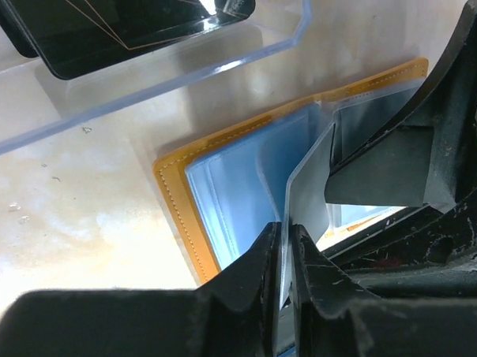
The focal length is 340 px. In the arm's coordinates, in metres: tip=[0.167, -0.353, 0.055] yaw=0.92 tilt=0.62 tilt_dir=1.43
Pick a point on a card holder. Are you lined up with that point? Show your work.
Card holder: pixel (268, 169)
Spot straight below the gripper: (246, 192)
Error right in the picture ≈ 0.012 m
Error up in the picture ≈ 0.012 m
Picture right, in the arm's axes = (cos(yaw), sin(yaw)) = (cos(0.92), sin(0.92)) = (0.606, 0.796)
Picture up, in the arm's axes = (-sin(yaw), cos(yaw)) = (-0.796, 0.606)
Move = error right × picture right + error up × picture up = 0.012 × (0.606, 0.796) + 0.012 × (-0.796, 0.606) = (-0.002, 0.017) m
Target = tip + move = (0.167, -0.353) + (-0.002, 0.017) = (0.165, -0.336) m
Distance to move = √((-0.002)² + 0.017²) = 0.017 m
Lined up (within 0.02 m)? 0.017 < 0.02, so yes
